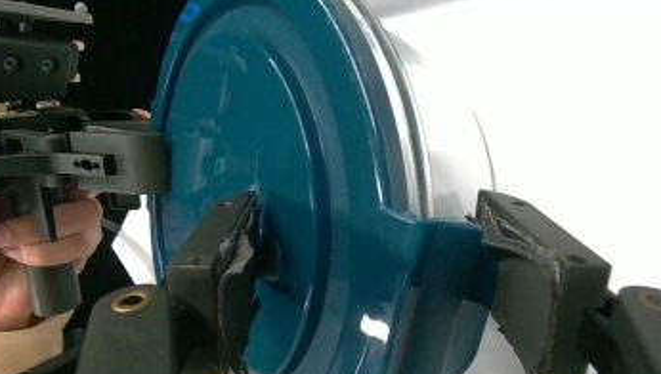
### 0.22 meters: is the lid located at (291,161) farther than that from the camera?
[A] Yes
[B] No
B

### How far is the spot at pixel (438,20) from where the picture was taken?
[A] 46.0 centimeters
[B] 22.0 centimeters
B

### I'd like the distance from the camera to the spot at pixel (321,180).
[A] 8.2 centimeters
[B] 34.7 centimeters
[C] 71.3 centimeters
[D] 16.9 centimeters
A

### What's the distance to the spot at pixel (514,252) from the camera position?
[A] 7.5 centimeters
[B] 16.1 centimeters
A

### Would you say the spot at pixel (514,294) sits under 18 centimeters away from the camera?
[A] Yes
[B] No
A

